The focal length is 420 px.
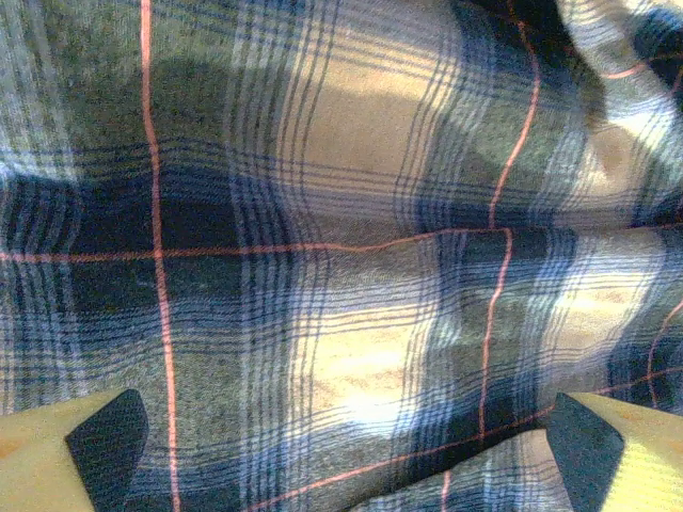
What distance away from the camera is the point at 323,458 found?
0.16 m

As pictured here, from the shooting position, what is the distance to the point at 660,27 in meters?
0.18

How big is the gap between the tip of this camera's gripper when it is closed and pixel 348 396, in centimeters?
6.8

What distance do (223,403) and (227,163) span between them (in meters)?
0.08

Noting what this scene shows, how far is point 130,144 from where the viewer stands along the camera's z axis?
0.11 m

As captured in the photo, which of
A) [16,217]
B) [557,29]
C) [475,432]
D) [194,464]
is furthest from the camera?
[475,432]

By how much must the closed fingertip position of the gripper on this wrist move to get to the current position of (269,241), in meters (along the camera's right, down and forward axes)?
(-0.023, -0.034, 0.033)

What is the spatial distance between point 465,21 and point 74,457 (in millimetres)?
162

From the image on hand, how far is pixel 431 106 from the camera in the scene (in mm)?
149

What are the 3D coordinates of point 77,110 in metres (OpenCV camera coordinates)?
(-0.067, -0.037, 0.105)

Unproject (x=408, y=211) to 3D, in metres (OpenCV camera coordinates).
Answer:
(0.026, -0.017, 0.164)

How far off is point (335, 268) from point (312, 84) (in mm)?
58

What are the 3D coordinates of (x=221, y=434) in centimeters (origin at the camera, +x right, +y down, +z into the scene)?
(-4.1, 6.1, 14.1)

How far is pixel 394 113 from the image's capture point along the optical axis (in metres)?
0.15

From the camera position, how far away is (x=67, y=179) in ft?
0.36

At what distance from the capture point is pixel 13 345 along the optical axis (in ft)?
0.36

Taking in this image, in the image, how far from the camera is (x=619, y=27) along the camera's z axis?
0.17m

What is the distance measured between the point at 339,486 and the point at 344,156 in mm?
130

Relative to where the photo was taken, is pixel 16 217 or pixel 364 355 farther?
pixel 364 355

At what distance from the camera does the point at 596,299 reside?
208mm

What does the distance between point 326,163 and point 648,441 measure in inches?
4.51

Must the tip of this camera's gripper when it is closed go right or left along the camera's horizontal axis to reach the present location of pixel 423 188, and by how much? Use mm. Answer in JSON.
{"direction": "right", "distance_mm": 31}

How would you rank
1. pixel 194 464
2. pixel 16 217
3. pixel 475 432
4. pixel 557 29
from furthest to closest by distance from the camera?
pixel 475 432, pixel 557 29, pixel 194 464, pixel 16 217

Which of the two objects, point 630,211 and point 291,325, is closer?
point 291,325

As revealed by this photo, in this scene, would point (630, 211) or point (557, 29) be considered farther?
point (630, 211)

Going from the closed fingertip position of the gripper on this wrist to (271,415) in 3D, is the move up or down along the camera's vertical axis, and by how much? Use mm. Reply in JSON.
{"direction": "down", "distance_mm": 27}

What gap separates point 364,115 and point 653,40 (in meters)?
0.14
